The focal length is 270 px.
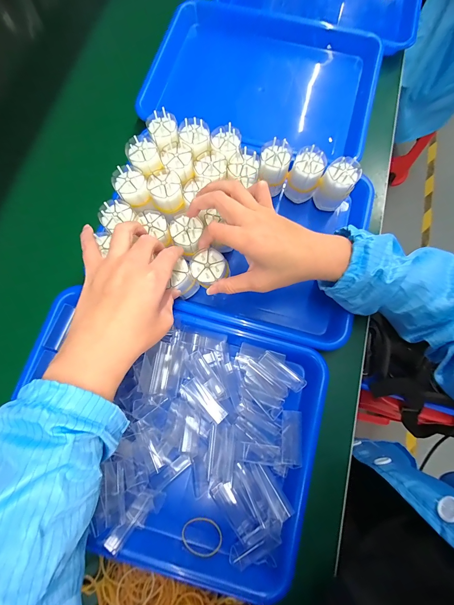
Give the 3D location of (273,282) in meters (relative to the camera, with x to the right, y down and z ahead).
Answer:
(0.048, -0.020, 0.277)

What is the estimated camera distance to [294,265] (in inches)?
10.49

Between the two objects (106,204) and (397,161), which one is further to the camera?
(397,161)

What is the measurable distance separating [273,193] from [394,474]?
0.369 metres

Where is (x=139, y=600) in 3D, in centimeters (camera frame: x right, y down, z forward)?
(-8.3, 28.3, 25.7)

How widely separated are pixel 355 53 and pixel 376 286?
1.362 ft

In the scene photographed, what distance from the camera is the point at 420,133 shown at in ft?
3.051

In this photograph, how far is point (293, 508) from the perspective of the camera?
0.274m

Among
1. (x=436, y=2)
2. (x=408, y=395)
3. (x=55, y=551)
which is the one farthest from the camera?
(x=436, y=2)

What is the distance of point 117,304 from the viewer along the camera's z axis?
20.6 centimetres

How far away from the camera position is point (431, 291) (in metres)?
0.275

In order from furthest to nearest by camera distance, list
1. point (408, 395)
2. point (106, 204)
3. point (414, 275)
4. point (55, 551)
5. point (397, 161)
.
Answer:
point (397, 161)
point (408, 395)
point (106, 204)
point (414, 275)
point (55, 551)

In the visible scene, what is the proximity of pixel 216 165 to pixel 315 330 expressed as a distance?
237mm

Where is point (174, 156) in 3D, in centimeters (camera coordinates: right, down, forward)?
(-6.4, -17.7, 32.6)

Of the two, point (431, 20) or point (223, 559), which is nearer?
point (223, 559)

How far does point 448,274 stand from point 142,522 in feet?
1.353

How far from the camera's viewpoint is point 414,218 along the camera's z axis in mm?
1197

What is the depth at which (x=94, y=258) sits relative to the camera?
0.774ft

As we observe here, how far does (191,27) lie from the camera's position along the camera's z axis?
1.459ft

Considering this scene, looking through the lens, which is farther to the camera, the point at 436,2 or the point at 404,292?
the point at 436,2

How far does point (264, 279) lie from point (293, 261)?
0.034m

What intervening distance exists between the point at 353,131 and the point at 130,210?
1.139 feet

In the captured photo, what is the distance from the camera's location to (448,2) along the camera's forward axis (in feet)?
2.057
